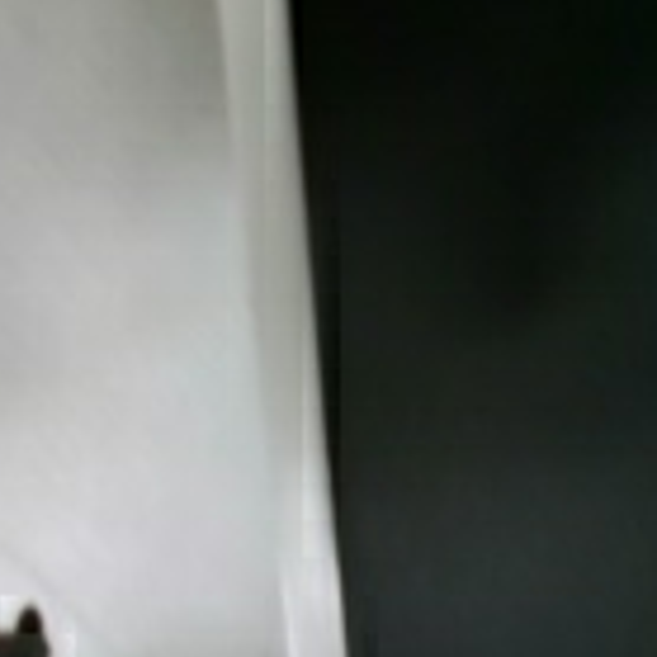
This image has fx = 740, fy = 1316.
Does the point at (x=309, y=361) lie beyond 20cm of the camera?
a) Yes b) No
b
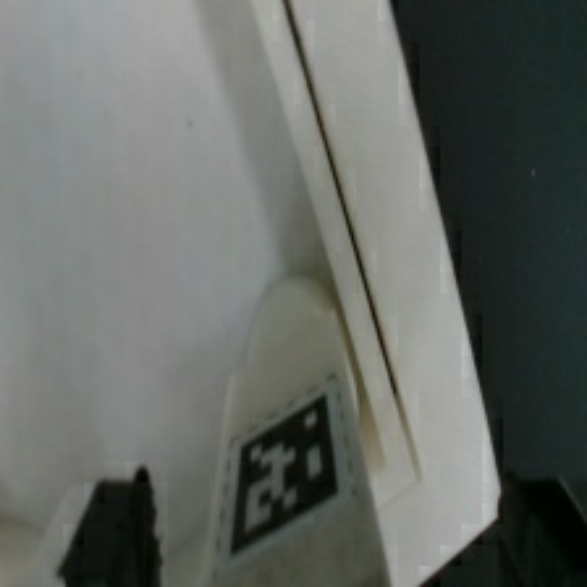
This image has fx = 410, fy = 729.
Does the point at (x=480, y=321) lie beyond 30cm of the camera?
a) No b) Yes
a
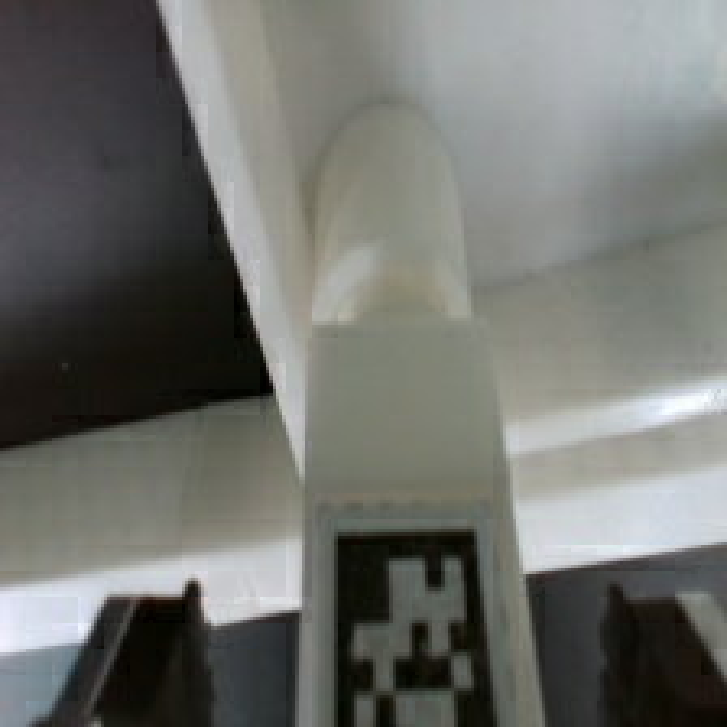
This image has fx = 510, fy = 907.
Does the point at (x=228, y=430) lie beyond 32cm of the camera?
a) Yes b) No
b
